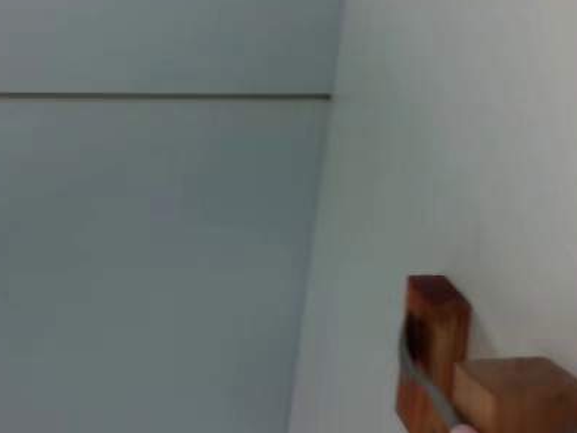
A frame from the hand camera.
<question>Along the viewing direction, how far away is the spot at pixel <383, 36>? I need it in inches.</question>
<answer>Somewhere near 18.1 inches.</answer>
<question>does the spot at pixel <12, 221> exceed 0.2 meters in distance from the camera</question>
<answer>Yes.</answer>
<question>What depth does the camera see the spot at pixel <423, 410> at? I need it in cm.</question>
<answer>It's 35.1 centimeters away.</answer>
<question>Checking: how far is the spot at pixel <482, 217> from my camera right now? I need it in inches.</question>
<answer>13.3 inches, roughly.</answer>
